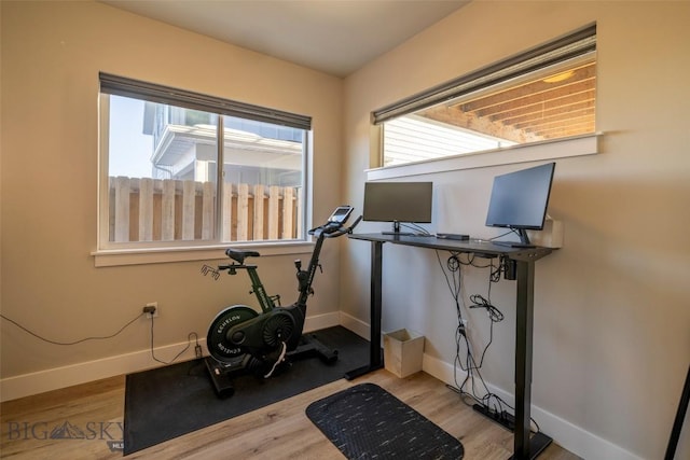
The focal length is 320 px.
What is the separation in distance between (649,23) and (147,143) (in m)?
3.22

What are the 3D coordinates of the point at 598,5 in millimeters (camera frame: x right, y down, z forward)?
(1289, -1138, 1603)

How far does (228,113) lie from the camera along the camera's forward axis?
112 inches

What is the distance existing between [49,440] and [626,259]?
123 inches

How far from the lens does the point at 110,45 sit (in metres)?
2.31

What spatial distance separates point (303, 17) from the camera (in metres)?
2.41

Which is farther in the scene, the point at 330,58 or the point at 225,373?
the point at 330,58

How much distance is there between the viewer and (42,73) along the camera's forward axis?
6.92 feet

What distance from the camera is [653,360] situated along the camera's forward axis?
1442 millimetres

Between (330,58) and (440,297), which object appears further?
(330,58)

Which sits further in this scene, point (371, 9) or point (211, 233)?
point (211, 233)

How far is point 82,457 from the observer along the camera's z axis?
5.25ft

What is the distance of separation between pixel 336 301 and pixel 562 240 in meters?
2.33

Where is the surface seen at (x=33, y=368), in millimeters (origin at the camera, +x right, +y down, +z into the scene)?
(-2109, 943, 2141)

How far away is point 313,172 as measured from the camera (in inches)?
130

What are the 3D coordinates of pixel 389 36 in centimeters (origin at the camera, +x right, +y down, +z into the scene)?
(37, -162, 264)

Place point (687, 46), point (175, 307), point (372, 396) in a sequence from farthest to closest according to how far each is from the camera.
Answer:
point (175, 307) > point (372, 396) > point (687, 46)

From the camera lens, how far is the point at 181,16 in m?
2.43

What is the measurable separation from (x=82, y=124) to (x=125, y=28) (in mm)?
800

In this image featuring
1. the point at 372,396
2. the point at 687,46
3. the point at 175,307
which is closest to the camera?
the point at 687,46

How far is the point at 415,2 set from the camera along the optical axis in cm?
222

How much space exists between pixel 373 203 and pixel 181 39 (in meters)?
2.07

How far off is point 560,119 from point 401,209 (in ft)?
3.79
